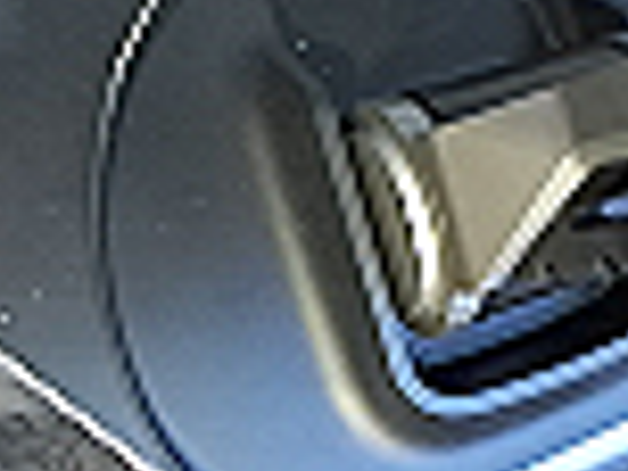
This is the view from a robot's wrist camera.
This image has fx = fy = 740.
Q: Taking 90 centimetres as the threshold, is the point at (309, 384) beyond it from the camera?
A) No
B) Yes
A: A
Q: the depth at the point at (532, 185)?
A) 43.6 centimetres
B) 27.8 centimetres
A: B
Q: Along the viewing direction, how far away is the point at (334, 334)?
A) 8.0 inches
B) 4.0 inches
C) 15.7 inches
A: C
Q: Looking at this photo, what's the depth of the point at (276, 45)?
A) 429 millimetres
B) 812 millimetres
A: A
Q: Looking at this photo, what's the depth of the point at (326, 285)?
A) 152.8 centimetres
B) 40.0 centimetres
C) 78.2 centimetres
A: B
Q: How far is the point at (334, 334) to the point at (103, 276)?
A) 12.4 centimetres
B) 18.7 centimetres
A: A
